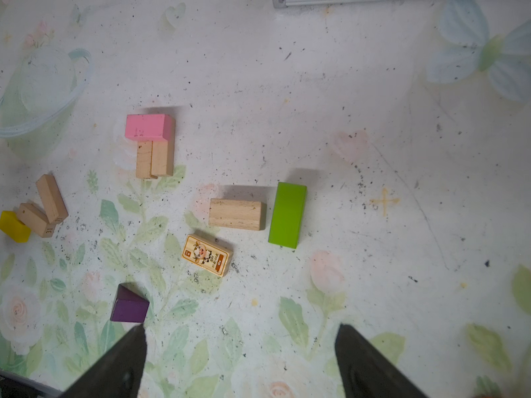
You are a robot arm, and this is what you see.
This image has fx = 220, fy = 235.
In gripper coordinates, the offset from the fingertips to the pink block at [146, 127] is 11.7 centimeters to the left, 4.8 centimeters up and 23.8 centimeters forward.
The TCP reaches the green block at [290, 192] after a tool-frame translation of 5.3 centimeters to the right, 0.1 centimeters up and 14.7 centimeters forward.
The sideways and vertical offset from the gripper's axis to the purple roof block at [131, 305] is 14.2 centimeters to the left and 14.9 centimeters down.
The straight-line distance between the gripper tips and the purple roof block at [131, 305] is 25.5 centimeters.
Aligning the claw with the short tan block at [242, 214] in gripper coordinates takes 0.3 centimeters to the right and 2.5 centimeters down.
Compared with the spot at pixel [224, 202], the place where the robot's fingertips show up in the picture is lower.
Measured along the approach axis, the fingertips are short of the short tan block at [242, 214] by 15.1 centimeters.
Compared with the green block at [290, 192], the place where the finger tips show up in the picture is lower.
